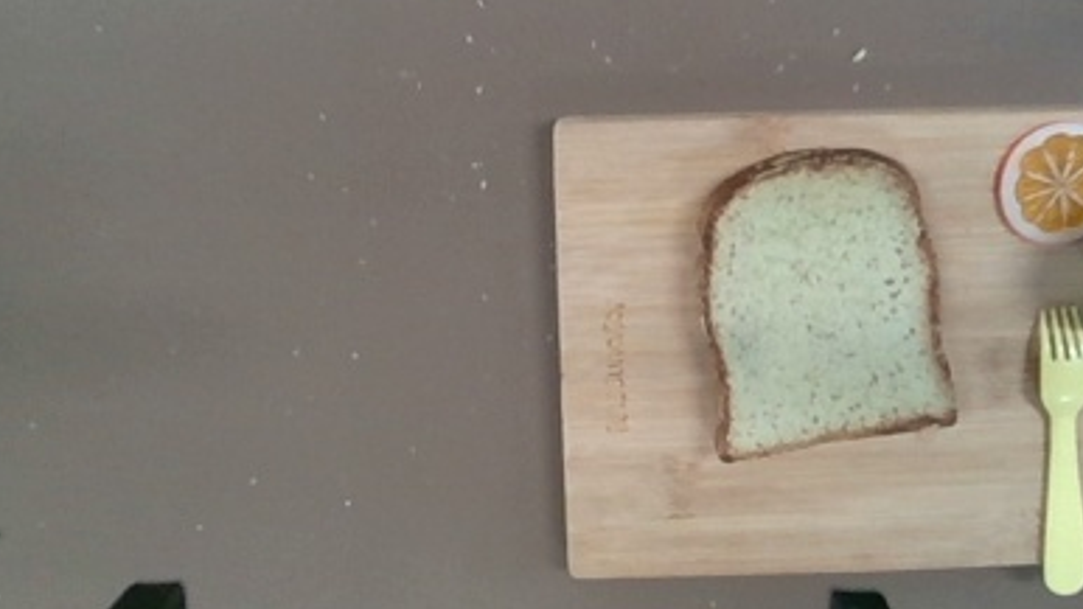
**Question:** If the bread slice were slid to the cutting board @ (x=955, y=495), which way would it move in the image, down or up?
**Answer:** down

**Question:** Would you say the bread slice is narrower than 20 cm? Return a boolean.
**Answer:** True

